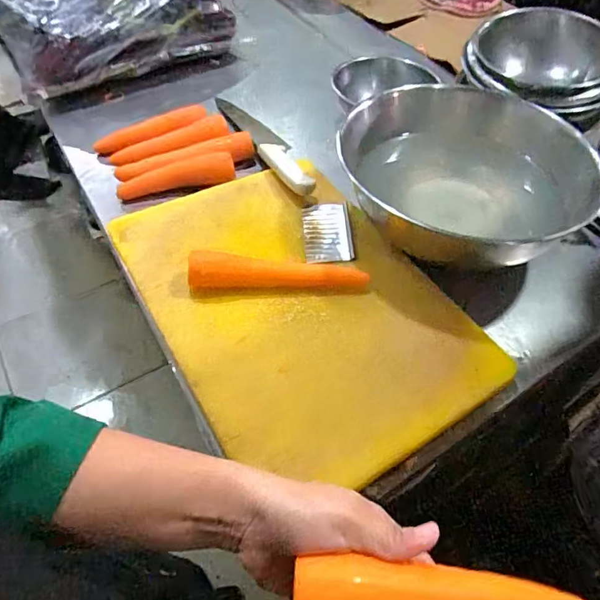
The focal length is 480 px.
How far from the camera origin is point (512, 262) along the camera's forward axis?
0.556m

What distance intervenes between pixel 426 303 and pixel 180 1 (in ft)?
2.431

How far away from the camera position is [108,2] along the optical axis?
895 millimetres

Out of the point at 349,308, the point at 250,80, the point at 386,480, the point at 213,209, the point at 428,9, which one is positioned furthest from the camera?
the point at 428,9

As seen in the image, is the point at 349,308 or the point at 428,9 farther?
the point at 428,9

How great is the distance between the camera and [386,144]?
2.287ft

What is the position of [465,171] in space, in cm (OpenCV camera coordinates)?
(24.3, -18.8, 67.7)

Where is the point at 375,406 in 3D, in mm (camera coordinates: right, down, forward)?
(75, 103, 469)

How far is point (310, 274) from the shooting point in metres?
0.578

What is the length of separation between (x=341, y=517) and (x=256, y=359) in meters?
0.250

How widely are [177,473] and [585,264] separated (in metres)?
0.579

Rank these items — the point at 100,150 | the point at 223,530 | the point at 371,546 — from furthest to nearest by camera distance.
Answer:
the point at 100,150 → the point at 223,530 → the point at 371,546

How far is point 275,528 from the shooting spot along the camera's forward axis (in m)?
0.295

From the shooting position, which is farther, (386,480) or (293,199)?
(293,199)

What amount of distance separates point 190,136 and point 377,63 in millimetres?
374

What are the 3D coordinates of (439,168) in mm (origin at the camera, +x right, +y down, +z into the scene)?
(207, -195, 691)

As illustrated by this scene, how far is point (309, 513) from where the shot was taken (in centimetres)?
29.4

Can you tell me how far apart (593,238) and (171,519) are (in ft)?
2.118

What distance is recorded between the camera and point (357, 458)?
1.493 feet

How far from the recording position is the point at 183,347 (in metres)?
0.529

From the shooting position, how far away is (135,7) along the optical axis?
87.9 cm

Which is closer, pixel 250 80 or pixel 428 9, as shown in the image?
pixel 250 80

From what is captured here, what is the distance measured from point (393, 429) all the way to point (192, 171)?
19.41 inches
